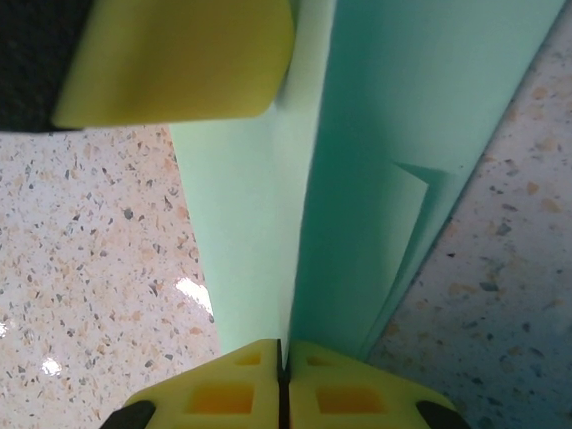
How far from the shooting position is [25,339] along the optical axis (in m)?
0.137

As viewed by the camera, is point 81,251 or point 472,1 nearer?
point 472,1

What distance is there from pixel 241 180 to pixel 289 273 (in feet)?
0.088

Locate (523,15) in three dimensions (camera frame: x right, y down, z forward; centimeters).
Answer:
(4.6, -3.9, 7.6)

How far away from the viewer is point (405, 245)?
8.5cm

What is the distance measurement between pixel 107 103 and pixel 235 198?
0.216 feet

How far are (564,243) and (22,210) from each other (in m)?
0.162

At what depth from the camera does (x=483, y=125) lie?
0.079m

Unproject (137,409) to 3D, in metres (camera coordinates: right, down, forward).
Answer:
(-0.023, 0.030, 0.060)

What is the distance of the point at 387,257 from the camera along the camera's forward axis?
0.087 metres

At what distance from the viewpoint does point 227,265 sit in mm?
103

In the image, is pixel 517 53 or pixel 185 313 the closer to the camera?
pixel 517 53

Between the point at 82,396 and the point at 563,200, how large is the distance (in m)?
0.143

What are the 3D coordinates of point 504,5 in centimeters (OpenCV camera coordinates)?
(4.3, -4.1, 7.7)

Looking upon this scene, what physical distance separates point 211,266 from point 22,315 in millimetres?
84

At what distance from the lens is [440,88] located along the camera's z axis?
82 mm

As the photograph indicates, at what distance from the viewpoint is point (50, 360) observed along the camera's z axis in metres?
0.131

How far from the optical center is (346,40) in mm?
90

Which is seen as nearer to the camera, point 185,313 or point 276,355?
point 276,355

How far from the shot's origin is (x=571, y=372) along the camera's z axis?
0.241ft

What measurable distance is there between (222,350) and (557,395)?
0.244 ft
